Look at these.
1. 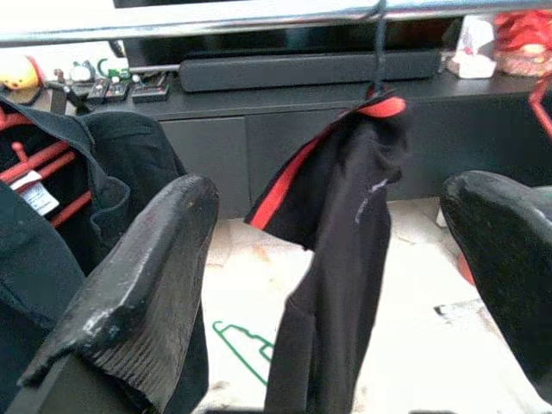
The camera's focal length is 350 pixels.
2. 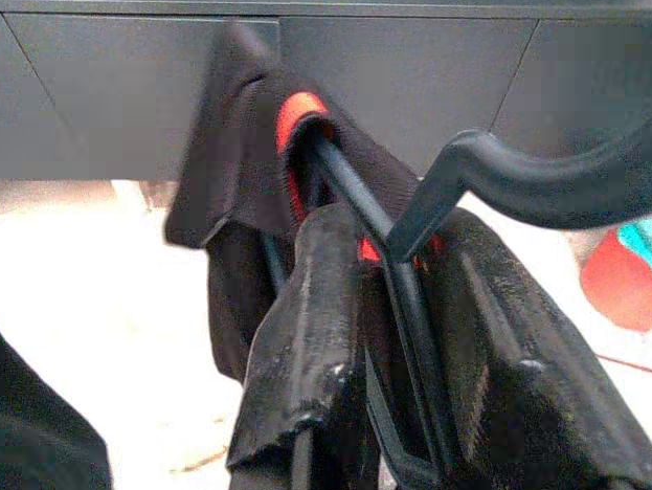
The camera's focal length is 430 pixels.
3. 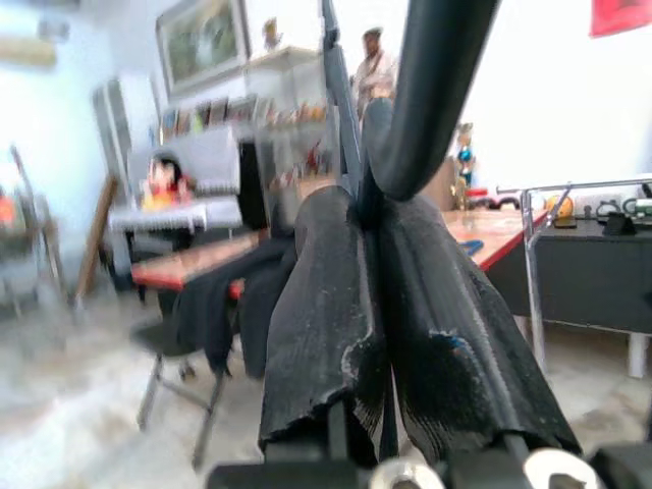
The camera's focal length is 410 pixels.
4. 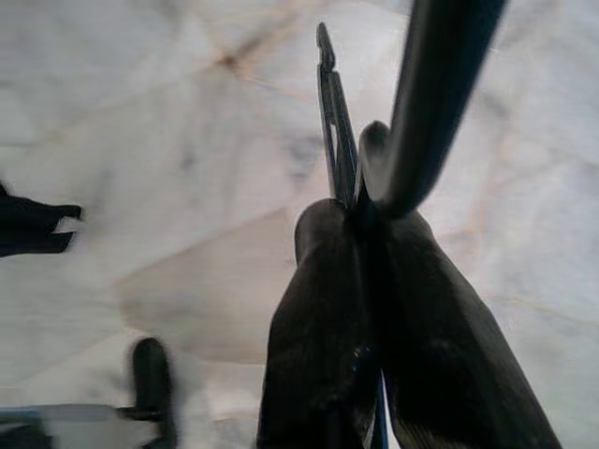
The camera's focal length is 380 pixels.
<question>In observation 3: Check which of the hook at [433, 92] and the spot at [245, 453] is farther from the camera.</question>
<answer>The spot at [245, 453] sits farther back.</answer>
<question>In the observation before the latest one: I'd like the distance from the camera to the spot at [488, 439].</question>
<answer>0.060 metres.</answer>
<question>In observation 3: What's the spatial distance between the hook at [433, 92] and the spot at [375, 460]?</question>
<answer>Looks like 0.060 metres.</answer>
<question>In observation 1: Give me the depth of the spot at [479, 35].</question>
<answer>1.076 metres.</answer>
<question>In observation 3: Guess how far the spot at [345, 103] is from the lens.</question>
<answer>About 0.106 metres from the camera.</answer>
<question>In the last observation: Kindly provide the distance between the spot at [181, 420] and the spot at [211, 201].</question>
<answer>roughly 0.370 metres</answer>
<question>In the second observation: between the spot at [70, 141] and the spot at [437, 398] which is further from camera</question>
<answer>The spot at [70, 141] is the more distant one.</answer>
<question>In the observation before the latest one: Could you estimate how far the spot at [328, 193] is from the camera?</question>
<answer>Depth: 0.086 metres.</answer>
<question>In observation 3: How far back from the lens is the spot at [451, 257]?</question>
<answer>0.067 metres from the camera.</answer>
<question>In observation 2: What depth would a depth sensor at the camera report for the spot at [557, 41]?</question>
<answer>I'd say 0.603 metres.</answer>
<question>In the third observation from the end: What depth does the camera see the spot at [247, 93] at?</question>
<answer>Roughly 0.121 metres from the viewpoint.</answer>
